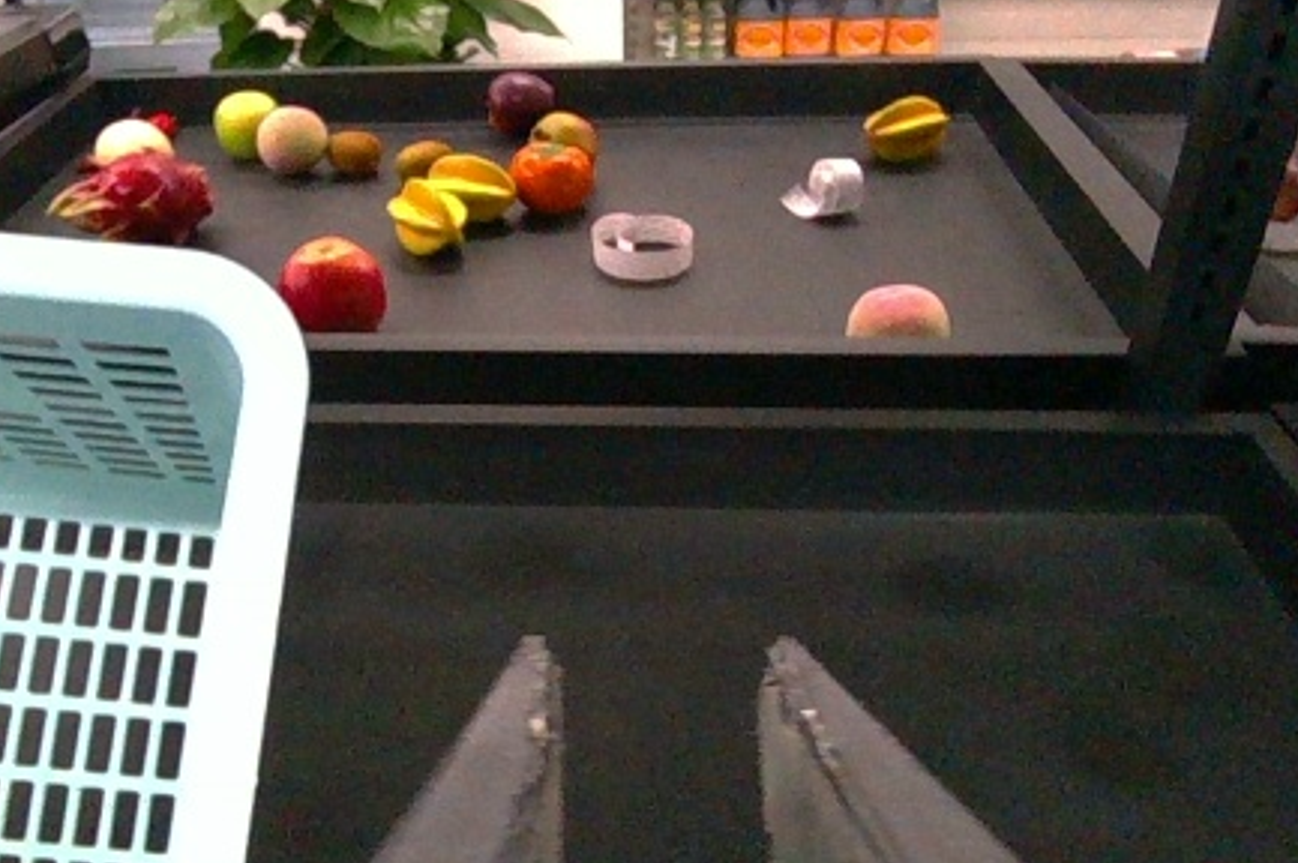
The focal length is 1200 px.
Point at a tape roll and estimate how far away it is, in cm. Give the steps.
Position in the image: (637, 250)
Endpoints: (595, 247), (690, 247)
Size in pixels = 690 - 595 = 95 px
Real size: about 9.0 cm
Distance = focal length * real size / size in pixels = 1200 * 9.0 / 95 = 113.7 cm
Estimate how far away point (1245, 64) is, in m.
0.66
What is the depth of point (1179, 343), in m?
0.79
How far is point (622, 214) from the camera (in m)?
1.16
